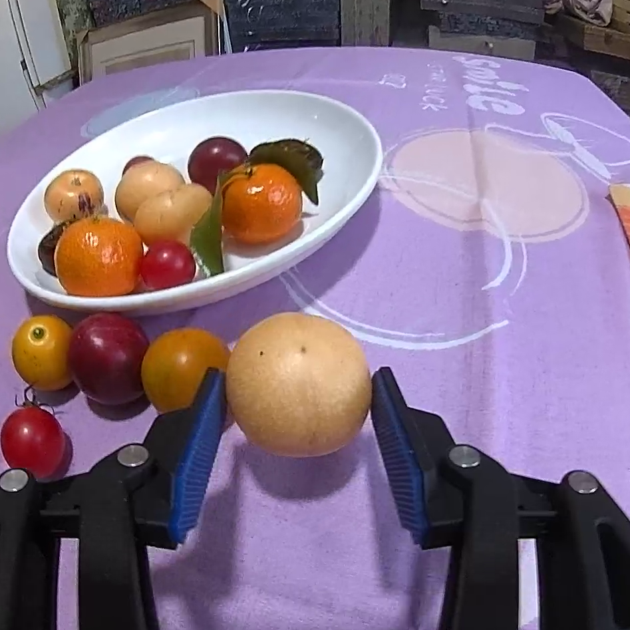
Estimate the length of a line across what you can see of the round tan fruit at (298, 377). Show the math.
Actual size ≈ 4.5 cm
Opposite edges: (298, 313), (298, 458)
Size in pixels = 458 − 313 = 145 px
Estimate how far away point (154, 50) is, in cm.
122.9
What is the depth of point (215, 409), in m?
0.108
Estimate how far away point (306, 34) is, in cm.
119.5
